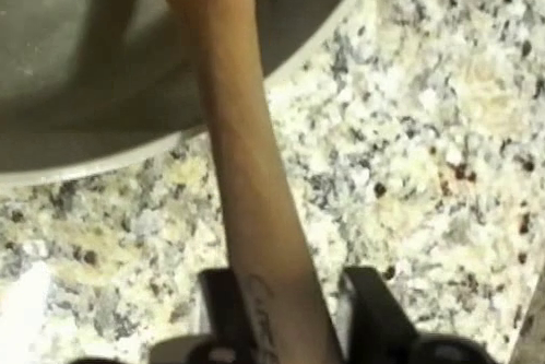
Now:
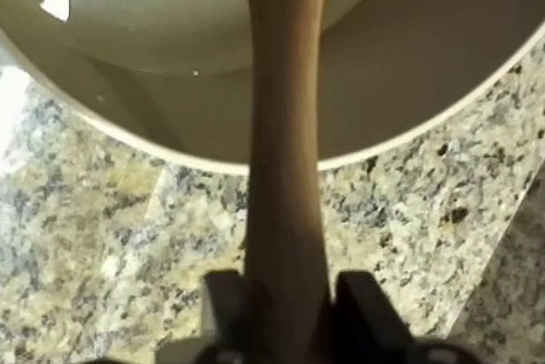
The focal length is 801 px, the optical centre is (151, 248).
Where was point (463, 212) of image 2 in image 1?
hidden
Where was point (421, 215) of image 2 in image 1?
hidden
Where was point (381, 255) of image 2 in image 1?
out of view
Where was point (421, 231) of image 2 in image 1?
out of view
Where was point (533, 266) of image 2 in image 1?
out of view
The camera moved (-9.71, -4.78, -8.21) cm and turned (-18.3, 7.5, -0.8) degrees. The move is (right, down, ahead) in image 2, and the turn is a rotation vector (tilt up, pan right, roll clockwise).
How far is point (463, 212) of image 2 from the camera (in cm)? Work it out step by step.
Match in image 1: hidden, so can't triangulate
Depth by eye ≈ 45.2 cm
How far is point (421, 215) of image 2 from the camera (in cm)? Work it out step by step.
Match in image 1: hidden, so can't triangulate
Depth by eye ≈ 44.1 cm
